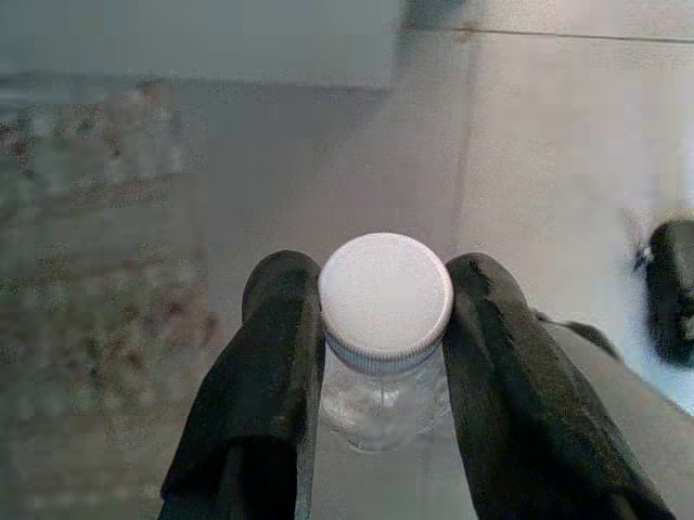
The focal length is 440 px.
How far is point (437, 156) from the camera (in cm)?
61.3
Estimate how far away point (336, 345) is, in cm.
8.5
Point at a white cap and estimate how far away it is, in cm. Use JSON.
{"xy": [384, 284], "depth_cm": 8.7}
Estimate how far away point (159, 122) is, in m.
0.65
